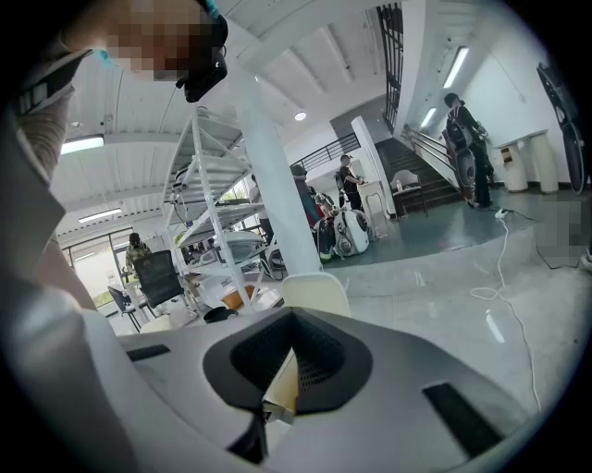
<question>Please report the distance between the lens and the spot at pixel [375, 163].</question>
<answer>2.05 m</answer>
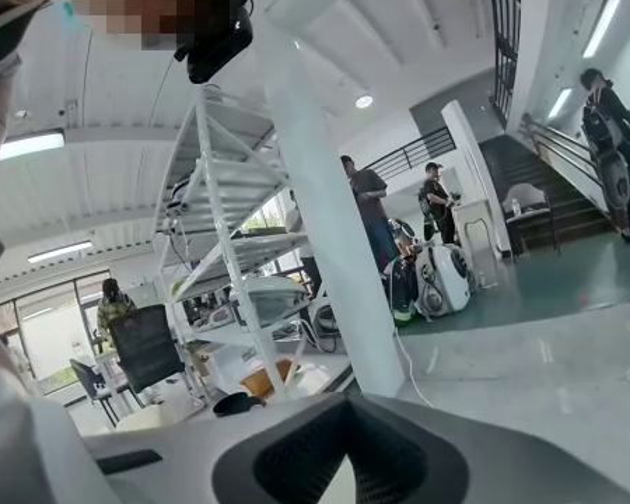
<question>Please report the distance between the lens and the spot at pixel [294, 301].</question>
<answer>1.04 m</answer>
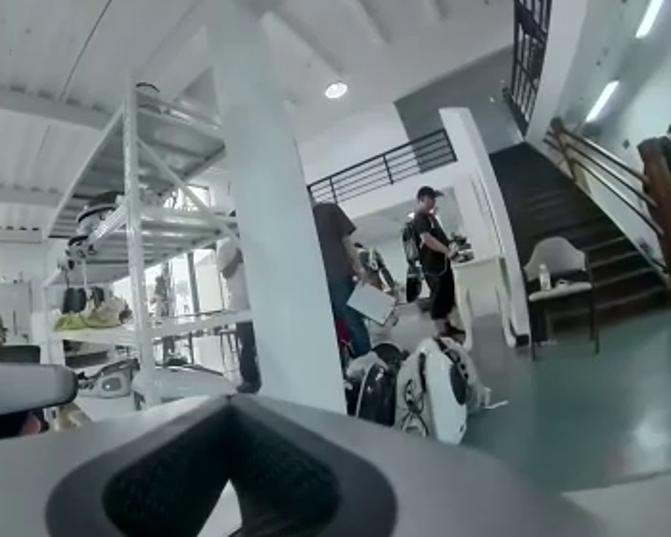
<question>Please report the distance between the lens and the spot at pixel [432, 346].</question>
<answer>1.36 m</answer>
